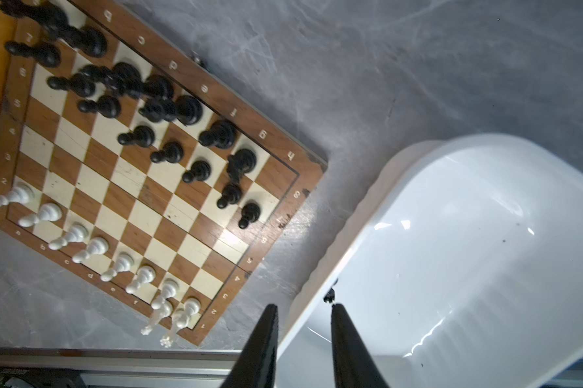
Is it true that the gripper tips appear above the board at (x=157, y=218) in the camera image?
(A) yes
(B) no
(B) no
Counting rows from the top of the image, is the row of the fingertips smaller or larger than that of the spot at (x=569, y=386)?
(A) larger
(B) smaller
(B) smaller
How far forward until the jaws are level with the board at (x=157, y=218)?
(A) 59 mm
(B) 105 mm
(B) 105 mm
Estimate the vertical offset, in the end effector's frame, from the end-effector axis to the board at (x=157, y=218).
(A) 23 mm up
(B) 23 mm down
(B) 23 mm down
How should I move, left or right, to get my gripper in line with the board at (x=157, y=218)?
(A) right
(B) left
(B) left
